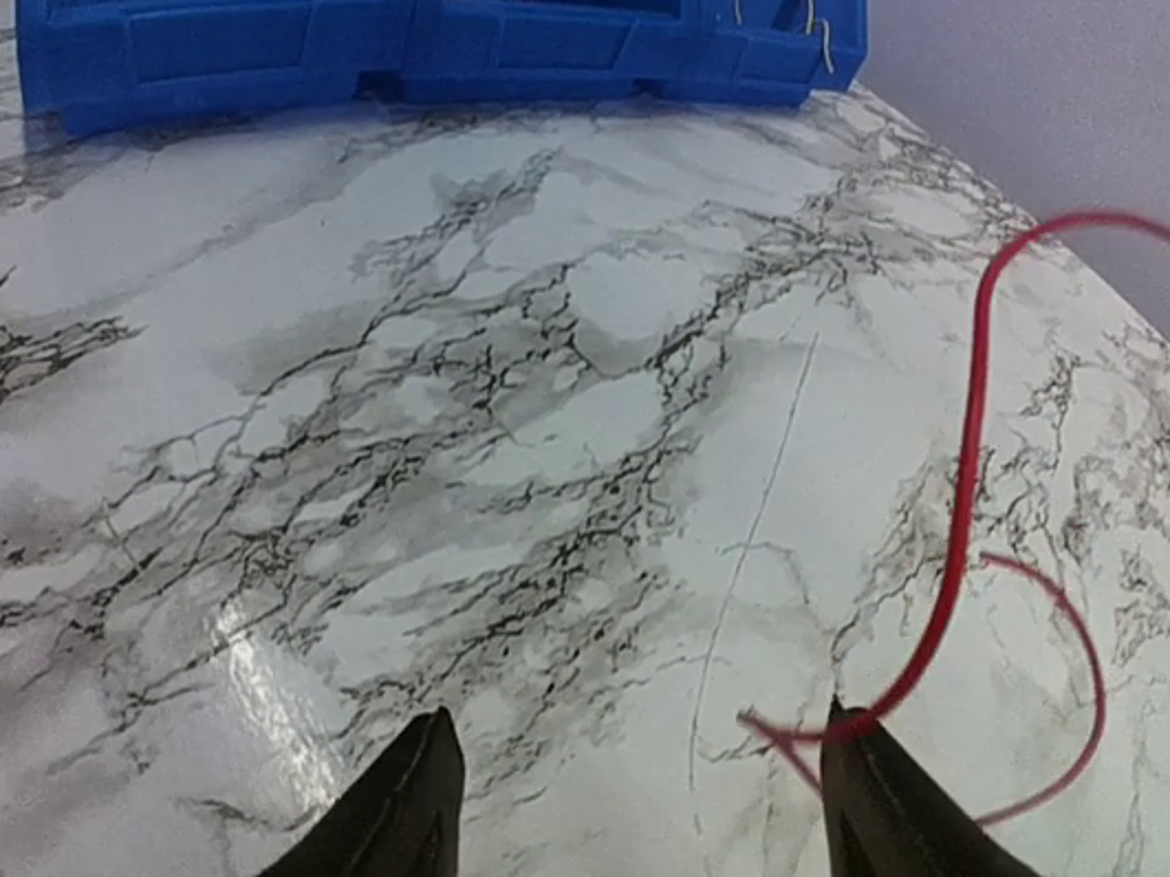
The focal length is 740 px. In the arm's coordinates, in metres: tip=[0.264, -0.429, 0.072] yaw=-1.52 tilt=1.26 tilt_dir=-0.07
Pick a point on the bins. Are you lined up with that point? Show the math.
Bins: at (228, 40)
Where the gripper would land if lowered vertically: (540, 823)
Offset right in the picture ≈ -0.149 m
Offset up in the picture ≈ 0.215 m
Picture right, in the arm's axes = (cos(yaw), sin(yaw)) = (cos(-1.52), sin(-1.52)) = (0.051, -0.999)
Picture up, in the arm's axes = (-sin(yaw), cos(yaw)) = (0.999, 0.051)
Move = offset right * picture right + offset up * picture up = -0.149 * (0.051, -0.999) + 0.215 * (0.999, 0.051) = (0.207, 0.160) m
Goal = tip + move = (0.264, -0.429) + (0.207, 0.160) = (0.471, -0.269) m
Distance to move = sqrt(0.207^2 + 0.160^2) = 0.262 m
Lined up (within 0.02 m)? 0.262 >= 0.02, so no
